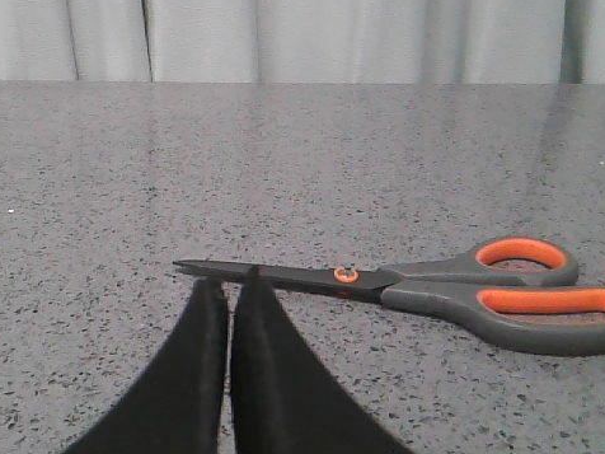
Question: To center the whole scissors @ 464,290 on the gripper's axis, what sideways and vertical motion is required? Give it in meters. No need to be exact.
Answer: right 0.10, down 0.08

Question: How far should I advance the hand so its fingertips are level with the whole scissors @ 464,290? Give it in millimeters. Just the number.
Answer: 134

